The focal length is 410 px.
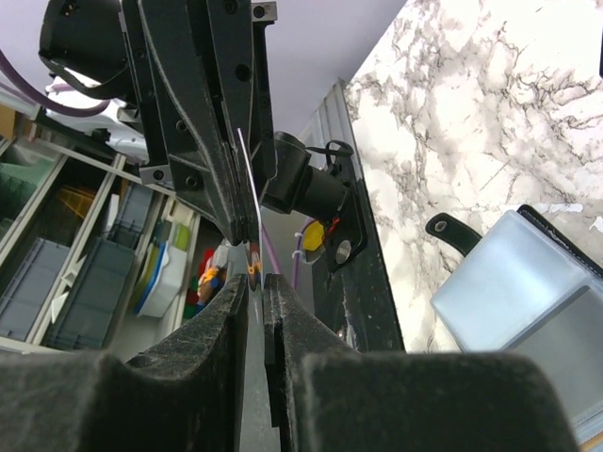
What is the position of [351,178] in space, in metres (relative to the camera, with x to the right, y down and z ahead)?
(0.067, -0.064, 0.554)

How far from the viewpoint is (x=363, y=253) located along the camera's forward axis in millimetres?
470

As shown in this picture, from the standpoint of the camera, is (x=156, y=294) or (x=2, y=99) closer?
(x=2, y=99)

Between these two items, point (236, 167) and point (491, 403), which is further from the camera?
point (236, 167)

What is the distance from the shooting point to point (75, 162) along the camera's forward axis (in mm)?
2583

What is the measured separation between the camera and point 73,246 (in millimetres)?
2133

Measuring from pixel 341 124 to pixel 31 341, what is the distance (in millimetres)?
1777

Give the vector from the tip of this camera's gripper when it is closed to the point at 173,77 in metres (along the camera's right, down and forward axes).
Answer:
(-0.041, -0.085, 0.029)

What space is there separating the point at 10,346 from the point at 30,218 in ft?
2.479

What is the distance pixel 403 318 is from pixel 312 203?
0.664ft

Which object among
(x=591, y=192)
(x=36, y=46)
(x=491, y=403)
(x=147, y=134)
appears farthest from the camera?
(x=36, y=46)

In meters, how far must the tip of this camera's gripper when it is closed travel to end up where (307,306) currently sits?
0.403

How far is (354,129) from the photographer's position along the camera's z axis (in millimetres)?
611

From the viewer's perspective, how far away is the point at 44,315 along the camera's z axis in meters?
1.818

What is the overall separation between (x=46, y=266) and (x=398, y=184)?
6.954 feet

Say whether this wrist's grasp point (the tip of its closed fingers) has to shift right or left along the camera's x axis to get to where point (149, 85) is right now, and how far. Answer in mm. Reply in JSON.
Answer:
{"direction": "left", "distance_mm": 63}

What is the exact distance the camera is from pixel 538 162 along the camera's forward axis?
1.017 feet

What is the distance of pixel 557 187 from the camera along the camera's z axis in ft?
0.949

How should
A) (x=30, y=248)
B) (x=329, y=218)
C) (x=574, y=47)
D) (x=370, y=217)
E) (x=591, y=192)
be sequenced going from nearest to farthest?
(x=591, y=192) → (x=574, y=47) → (x=370, y=217) → (x=329, y=218) → (x=30, y=248)

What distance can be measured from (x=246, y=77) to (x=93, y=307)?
2.038 meters

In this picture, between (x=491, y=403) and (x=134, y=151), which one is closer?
(x=491, y=403)

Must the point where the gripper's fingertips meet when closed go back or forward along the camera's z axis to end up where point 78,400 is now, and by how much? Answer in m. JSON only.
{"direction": "back", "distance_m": 0.118}

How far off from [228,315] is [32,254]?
7.759 ft

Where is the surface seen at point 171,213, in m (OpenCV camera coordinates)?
(-0.836, -0.082, 2.583)

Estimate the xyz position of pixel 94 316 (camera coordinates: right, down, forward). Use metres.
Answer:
(-0.991, 0.435, 1.888)

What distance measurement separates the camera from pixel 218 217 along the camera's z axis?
0.607 ft

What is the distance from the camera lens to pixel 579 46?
12.40 inches
